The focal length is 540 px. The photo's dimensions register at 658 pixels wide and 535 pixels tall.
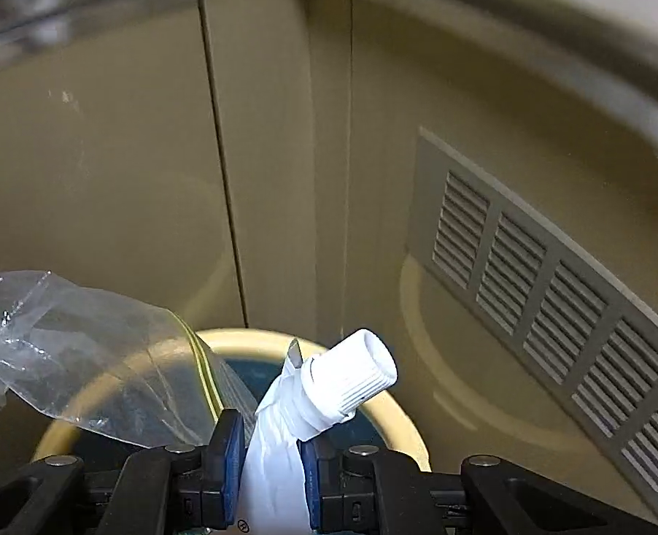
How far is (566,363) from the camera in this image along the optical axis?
0.801 ft

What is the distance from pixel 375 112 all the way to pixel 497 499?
0.262 meters

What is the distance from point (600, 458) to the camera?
9.46 inches

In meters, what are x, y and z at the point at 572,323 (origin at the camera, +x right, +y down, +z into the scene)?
(0.112, 0.024, 0.232)

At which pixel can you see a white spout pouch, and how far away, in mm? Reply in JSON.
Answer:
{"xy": [271, 487], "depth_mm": 109}

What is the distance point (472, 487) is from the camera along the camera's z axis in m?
0.084

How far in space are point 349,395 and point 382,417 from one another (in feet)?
0.884

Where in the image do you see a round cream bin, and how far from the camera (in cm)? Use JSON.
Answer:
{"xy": [406, 430], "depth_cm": 36.5}

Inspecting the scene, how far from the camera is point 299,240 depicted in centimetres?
45.1

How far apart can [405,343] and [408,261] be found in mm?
71

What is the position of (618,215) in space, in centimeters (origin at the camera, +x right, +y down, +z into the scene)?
(11.2, -2.1, 19.0)

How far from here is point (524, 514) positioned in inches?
2.79

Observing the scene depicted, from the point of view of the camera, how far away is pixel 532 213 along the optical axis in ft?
0.760

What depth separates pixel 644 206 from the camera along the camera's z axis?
0.579ft

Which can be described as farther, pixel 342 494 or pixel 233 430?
pixel 233 430

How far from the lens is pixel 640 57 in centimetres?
15.1

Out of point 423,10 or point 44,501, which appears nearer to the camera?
point 44,501

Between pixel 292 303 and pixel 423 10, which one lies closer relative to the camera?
pixel 423 10
